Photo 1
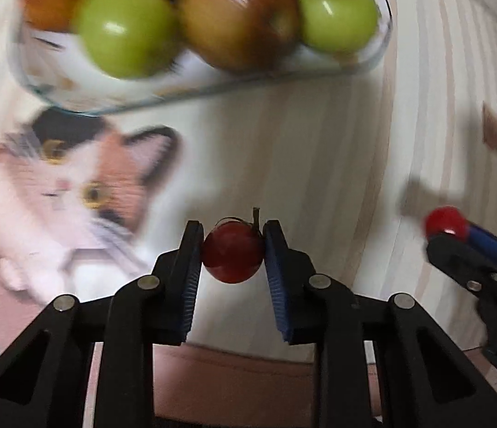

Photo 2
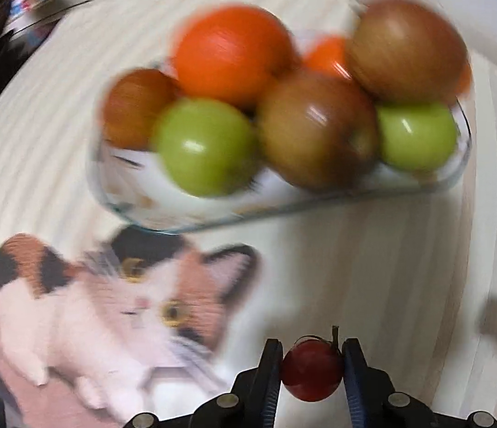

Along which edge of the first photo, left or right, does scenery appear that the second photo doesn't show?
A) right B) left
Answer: A
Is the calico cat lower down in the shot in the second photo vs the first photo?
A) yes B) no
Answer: A
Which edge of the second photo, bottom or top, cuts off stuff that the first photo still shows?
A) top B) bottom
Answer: B
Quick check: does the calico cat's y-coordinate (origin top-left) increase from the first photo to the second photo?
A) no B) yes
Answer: B
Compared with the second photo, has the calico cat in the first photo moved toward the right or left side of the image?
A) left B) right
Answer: A
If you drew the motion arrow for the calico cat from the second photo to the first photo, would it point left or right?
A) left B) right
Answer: A
